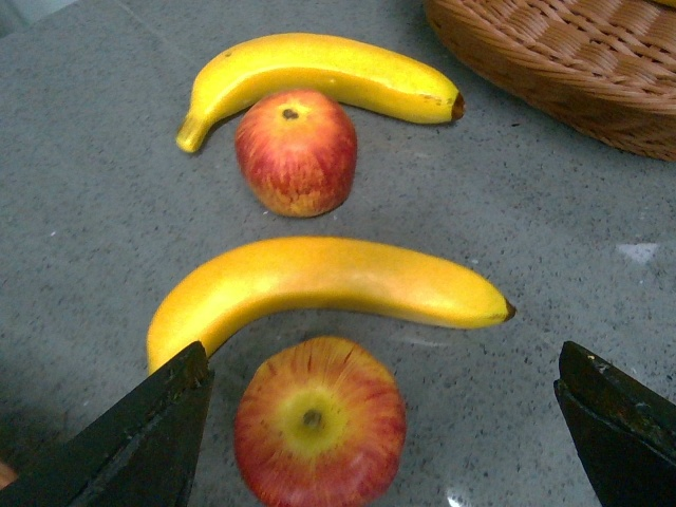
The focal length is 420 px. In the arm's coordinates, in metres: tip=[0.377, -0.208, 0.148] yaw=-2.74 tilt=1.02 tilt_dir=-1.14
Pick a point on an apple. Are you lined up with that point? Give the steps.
Apple: pixel (320, 417)
Where the gripper would land if it went straight down: (364, 398)
Offset right in the image ≈ -0.016 m
Offset up in the image ≈ -0.006 m
Image right, in the arm's axes = (cos(yaw), sin(yaw)) = (cos(-2.74), sin(-2.74)) = (-0.920, -0.391)
Image up, in the arm's axes = (-sin(yaw), cos(yaw)) = (0.391, -0.920)
Move = offset right × image right + offset up × image up = -0.016 × (-0.920, -0.391) + (-0.006) × (0.391, -0.920) = (0.012, 0.012) m
Goal = tip + move = (0.377, -0.208) + (0.012, 0.012) = (0.389, -0.196) m
Length of the move = √(0.012² + 0.012²) = 0.017 m
Lined up (within 0.02 m)? 0.017 < 0.02, so yes
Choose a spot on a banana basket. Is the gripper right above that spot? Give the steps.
Banana basket: pixel (611, 37)
Where the gripper would land if it went straight down: (364, 398)
Offset right in the image ≈ 0.196 m
Offset up in the image ≈ 0.278 m
Image right, in the arm's axes = (cos(yaw), sin(yaw)) = (cos(-2.74), sin(-2.74)) = (-0.920, -0.391)
Image up, in the arm's axes = (-sin(yaw), cos(yaw)) = (0.391, -0.920)
Move = offset right × image right + offset up × image up = 0.196 × (-0.920, -0.391) + 0.278 × (0.391, -0.920) = (-0.072, -0.332) m
Goal = tip + move = (0.377, -0.208) + (-0.072, -0.332) = (0.305, -0.540) m
Length of the move = √((-0.072)² + (-0.332)²) = 0.340 m
Lined up (within 0.02 m)? 0.340 ≥ 0.02, so no
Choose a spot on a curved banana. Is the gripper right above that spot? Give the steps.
Curved banana: pixel (266, 277)
Where the gripper would land if it went straight down: (364, 398)
Offset right in the image ≈ -0.047 m
Offset up in the image ≈ 0.065 m
Image right, in the arm's axes = (cos(yaw), sin(yaw)) = (cos(-2.74), sin(-2.74)) = (-0.920, -0.391)
Image up, in the arm's axes = (-sin(yaw), cos(yaw)) = (0.391, -0.920)
Move = offset right × image right + offset up × image up = -0.047 × (-0.920, -0.391) + 0.065 × (0.391, -0.920) = (0.069, -0.041) m
Goal = tip + move = (0.377, -0.208) + (0.069, -0.041) = (0.446, -0.249) m
Length of the move = √(0.069² + (-0.041)²) = 0.080 m
Lined up (within 0.02 m)? 0.080 ≥ 0.02, so no
